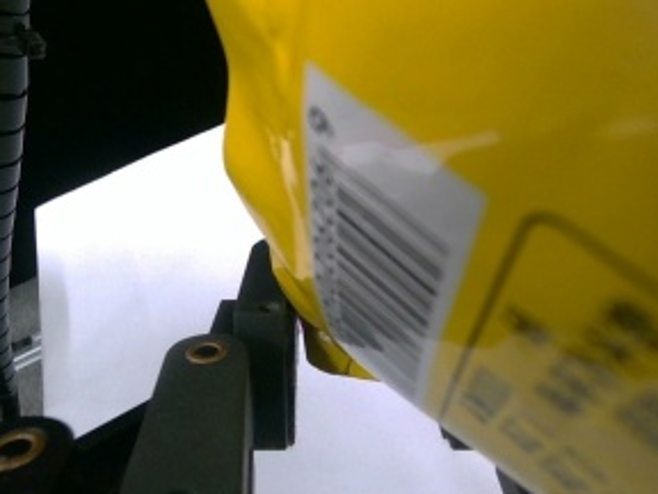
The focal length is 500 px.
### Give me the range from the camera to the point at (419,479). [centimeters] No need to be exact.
Approx. 19 centimeters

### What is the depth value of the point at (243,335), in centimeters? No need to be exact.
Approx. 8 centimeters

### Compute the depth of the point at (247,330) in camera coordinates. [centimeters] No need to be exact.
Approx. 8 centimeters

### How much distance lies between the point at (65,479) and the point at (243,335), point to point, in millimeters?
Approx. 34 millimeters

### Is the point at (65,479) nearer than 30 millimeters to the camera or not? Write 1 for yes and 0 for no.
0

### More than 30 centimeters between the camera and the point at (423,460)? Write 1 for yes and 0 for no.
0

